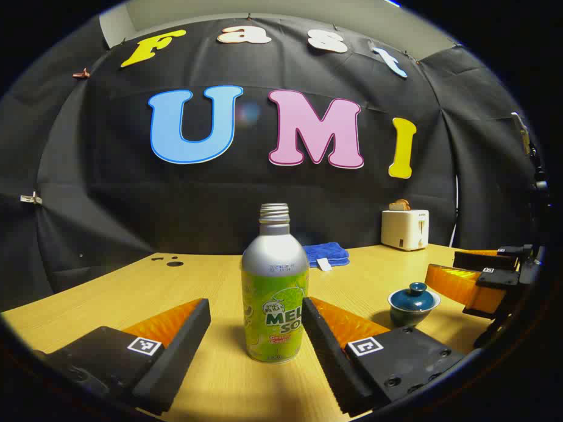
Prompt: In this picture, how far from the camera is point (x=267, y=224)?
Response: Point (x=267, y=224) sits about 150 mm away.

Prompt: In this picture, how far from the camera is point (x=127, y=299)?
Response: Point (x=127, y=299) sits about 222 mm away.

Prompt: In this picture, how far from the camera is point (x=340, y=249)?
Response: Point (x=340, y=249) sits about 586 mm away.

